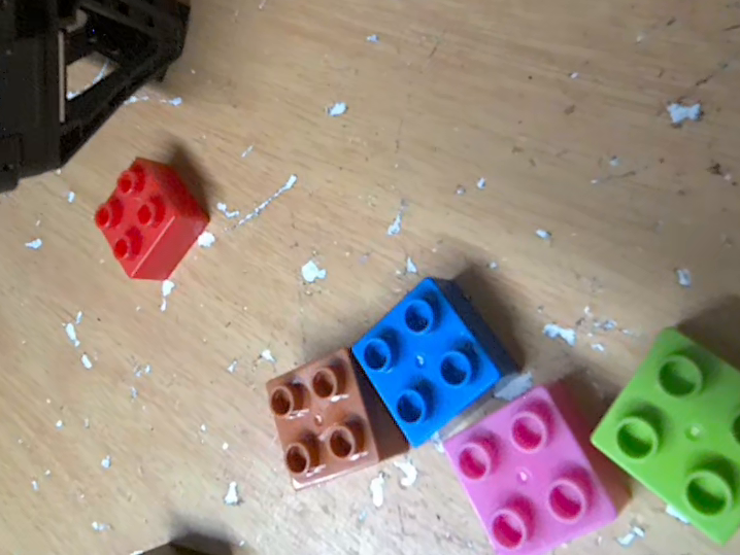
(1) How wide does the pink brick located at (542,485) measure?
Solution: 0.031 m
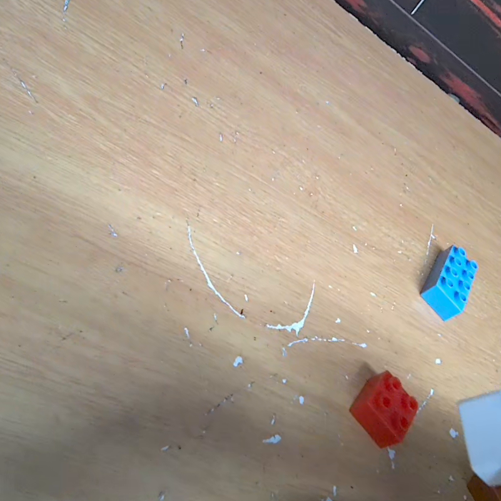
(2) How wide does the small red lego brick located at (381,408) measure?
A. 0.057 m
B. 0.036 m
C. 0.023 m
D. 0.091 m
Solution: B.
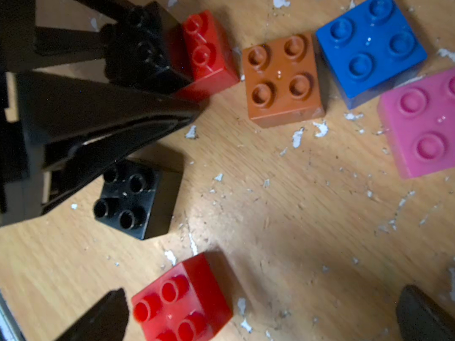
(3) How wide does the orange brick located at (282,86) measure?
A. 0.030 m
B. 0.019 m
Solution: A.
